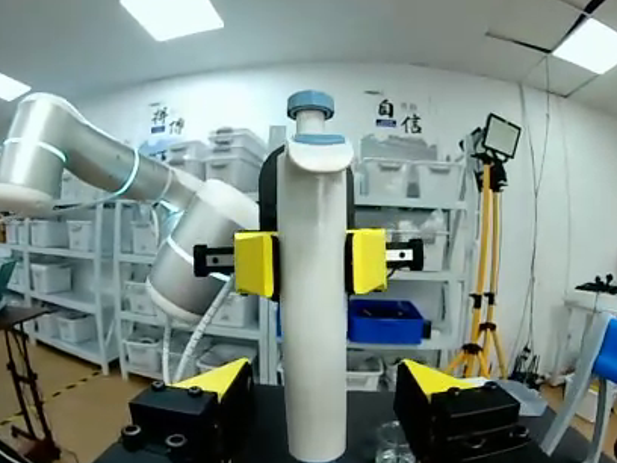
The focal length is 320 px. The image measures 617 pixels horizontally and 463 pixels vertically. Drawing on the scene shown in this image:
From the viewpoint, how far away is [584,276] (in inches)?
80.95

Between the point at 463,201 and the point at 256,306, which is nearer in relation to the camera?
the point at 463,201

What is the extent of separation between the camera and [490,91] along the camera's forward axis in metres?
2.256

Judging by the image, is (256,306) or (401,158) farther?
(401,158)

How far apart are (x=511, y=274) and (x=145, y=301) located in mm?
2749

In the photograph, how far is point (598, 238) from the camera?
80.79 inches

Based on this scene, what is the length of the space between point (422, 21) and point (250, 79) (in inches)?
58.63

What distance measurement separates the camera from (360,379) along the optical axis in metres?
1.723

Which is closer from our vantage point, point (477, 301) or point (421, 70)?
point (477, 301)

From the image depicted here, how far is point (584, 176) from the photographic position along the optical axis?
210.1 cm

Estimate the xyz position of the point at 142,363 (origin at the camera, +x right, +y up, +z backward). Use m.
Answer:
(-1.210, -0.928, -1.936)

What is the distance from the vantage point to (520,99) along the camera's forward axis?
2217 millimetres

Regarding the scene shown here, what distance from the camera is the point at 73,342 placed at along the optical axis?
2112 mm

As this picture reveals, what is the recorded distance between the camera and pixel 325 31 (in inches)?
79.56

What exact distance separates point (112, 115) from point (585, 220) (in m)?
4.683

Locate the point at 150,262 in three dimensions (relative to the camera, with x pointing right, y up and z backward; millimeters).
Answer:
(-1068, -195, -1962)

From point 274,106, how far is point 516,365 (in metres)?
2.942
